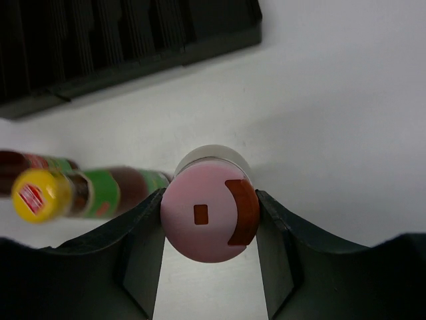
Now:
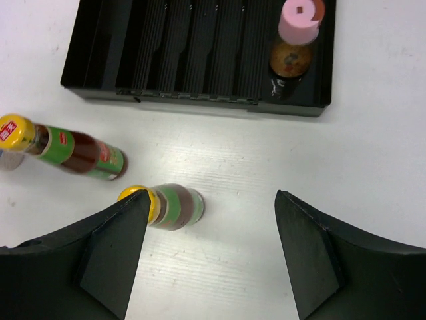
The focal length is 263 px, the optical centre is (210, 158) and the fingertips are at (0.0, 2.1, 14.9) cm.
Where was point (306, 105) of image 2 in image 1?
[238, 30]
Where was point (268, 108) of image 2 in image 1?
[200, 51]
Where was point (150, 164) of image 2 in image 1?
[101, 161]
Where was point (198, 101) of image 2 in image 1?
[126, 75]
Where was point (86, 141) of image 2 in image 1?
[12, 159]
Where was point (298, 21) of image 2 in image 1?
out of view
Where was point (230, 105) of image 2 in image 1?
[160, 64]
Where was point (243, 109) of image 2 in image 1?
[177, 65]
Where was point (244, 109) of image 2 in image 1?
[179, 65]
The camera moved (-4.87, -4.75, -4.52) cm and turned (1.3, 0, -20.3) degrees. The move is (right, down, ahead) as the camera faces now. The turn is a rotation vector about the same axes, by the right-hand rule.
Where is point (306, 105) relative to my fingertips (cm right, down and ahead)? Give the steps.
In image 1: (238, 30)
Lens distortion: small
Without the rotation = (238, 30) rotated by (-1.3, 0, 20.3) degrees = (279, 55)
Shift in y = 55 - 105 = -50 px
Pixels from centre = 55 - 158 = -103 px
Depth = (focal length × move down - pixels from centre × move ahead) / shift = (263 × (-4.75) - (-103) × (-4.52)) / (-50) = (-1249.25 - 465.56) / (-50) = -1714.81 / (-50) = 34.3 cm
Right of the camera ≈ 12.6 cm
Down from the camera ≈ -7.1 cm
From the fingertips = (right, down, depth) - fingertips = (12.6, -7.1, 34.3) - (0.0, 2.1, 14.9) = (12.6, -9.2, 19.4) cm
Between the fingers? no
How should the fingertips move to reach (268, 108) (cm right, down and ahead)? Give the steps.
In image 1: (200, 51)
Lens distortion: small
Without the rotation = (200, 51) rotated by (-1.3, 0, 20.3) degrees = (236, 61)
Shift in y = 61 - 108 = -47 px
Pixels from centre = 61 - 158 = -97 px
Depth = (focal length × move down - pixels from centre × move ahead) / shift = (263 × (-4.75) - (-97) × (-4.52)) / (-47) = (-1249.25 - 438.44) / (-47) = -1687.69 / (-47) = 35.9 cm
Right of the camera = (x - centre x) × depth / focal length = (268 - 210) × 35.9 / 263 = 7.9 cm
Down from the camera = (y - centre y) × depth / focal length = (108 - 158) × 35.9 / 263 = -6.8 cm
From the fingertips = (right, down, depth) - fingertips = (7.9, -6.8, 35.9) - (0.0, 2.1, 14.9) = (7.9, -8.9, 21.0) cm
Between the fingers? no
